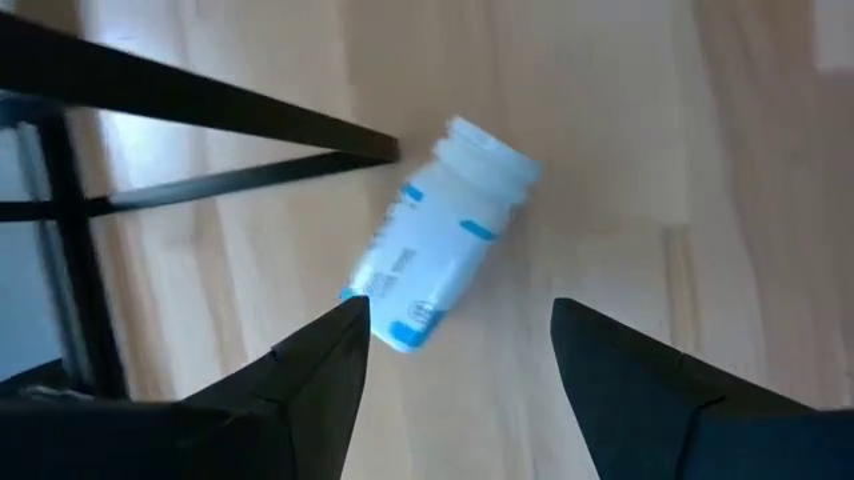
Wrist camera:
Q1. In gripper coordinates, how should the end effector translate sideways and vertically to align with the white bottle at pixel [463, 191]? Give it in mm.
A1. right 1 mm, up 22 mm

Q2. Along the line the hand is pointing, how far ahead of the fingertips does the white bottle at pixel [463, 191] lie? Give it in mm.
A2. 48 mm

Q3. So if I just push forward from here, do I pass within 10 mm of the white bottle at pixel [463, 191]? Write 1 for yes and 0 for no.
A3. 0

